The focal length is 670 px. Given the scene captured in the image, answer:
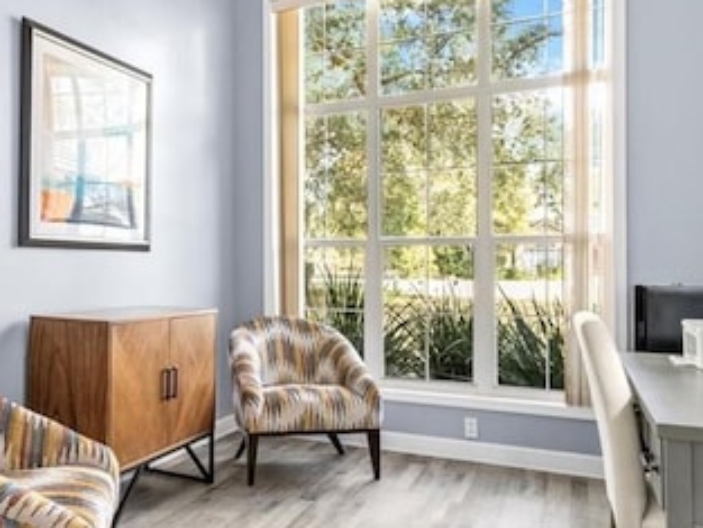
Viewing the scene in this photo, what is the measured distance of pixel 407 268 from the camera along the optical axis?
4.21m

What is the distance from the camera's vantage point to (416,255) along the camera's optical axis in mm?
4187

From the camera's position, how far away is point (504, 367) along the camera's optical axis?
406cm

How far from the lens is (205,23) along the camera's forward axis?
13.4ft

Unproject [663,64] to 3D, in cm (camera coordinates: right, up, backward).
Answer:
(146, 97, -369)

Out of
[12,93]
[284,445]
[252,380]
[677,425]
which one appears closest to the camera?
[677,425]

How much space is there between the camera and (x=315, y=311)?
14.4ft

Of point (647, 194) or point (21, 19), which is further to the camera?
point (647, 194)

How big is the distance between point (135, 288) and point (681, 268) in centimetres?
268

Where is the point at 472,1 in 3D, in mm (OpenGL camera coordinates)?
(648, 1505, -4116)

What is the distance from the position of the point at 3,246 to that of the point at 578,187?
2841 mm

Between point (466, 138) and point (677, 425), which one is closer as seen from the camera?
point (677, 425)

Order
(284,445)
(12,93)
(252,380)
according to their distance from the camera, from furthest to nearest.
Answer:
1. (284,445)
2. (252,380)
3. (12,93)

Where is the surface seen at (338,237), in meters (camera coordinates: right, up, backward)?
(-0.12, 0.17, -4.34)

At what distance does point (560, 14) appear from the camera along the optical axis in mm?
3971

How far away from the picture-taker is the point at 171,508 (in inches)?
113

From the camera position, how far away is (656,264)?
369 cm

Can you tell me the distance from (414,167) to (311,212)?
707 millimetres

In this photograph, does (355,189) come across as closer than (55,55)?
No

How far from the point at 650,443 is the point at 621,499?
527 mm

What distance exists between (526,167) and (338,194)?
1.09 metres

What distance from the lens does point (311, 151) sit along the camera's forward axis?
441 centimetres

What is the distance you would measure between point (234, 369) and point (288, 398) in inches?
12.4
